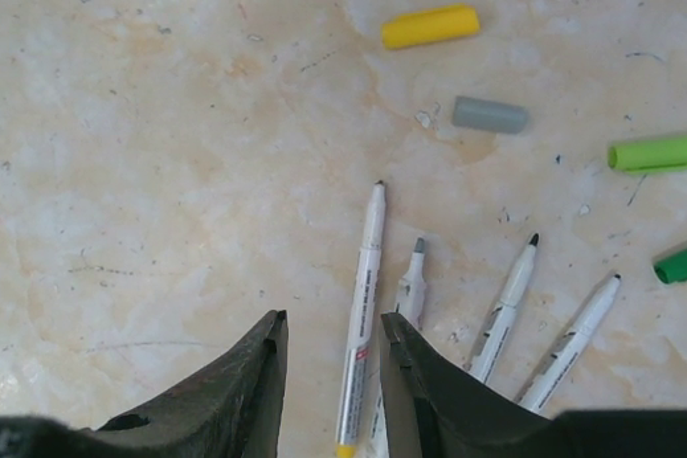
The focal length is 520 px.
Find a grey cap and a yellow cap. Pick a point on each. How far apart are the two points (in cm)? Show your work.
Grey cap: at (473, 113), depth ≈ 22.6 cm
Yellow cap: at (449, 21), depth ≈ 22.2 cm
Offset across the image ≈ 4.0 cm
Depth offset = 22.6 - 22.2 = 0.4 cm
Straight-line distance = sqrt(offset across the image^2 + depth offset^2) = sqrt(4.0^2 + 0.4^2) = 4.0 cm
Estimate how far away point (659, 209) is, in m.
0.23
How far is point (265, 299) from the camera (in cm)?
24.7
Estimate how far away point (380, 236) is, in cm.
23.6
